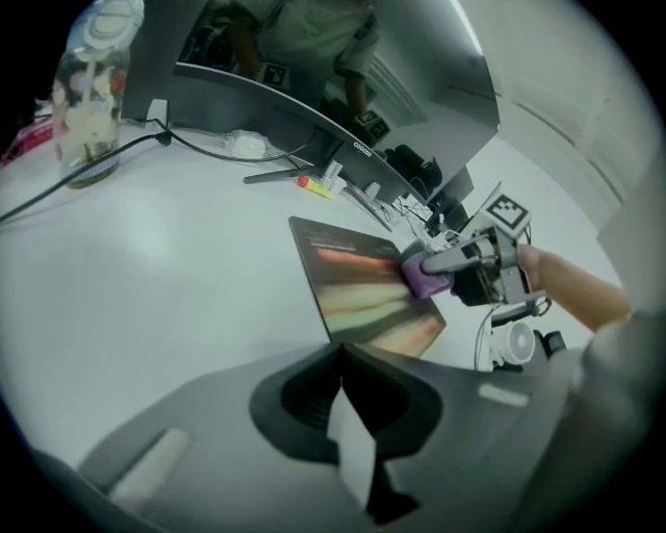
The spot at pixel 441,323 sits 9 in from the camera.
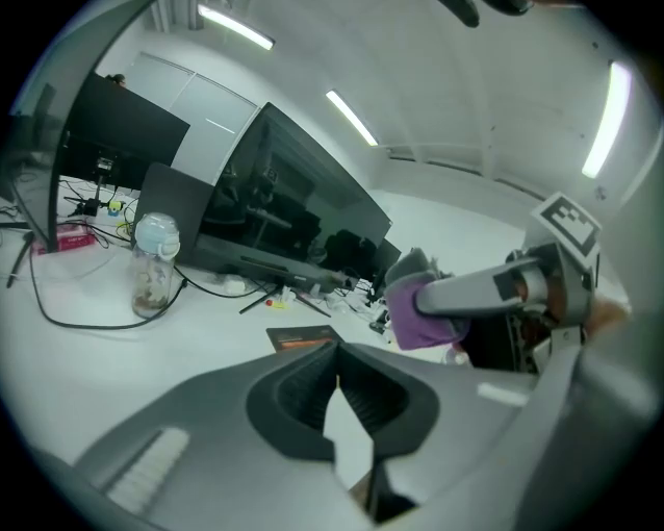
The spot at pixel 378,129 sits 107 in from the camera.
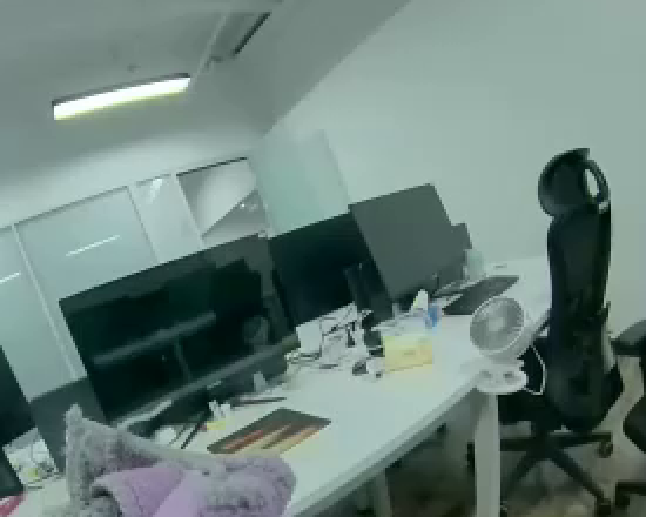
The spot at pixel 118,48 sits 124 in from the camera.
